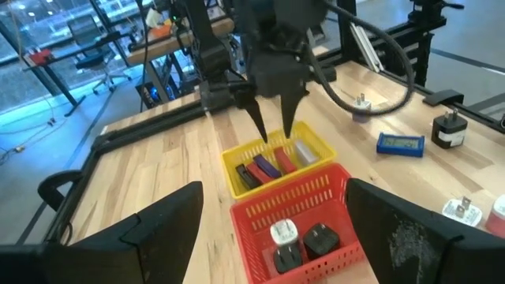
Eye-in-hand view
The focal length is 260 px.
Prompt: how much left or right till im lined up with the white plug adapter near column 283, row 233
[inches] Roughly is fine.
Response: Right by 1 in

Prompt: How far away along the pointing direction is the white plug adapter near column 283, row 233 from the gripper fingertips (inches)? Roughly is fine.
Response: 6 in

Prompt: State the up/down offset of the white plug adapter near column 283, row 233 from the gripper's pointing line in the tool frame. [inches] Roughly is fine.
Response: Down by 6 in

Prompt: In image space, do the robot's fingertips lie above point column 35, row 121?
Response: No

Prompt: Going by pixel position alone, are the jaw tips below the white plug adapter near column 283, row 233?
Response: No

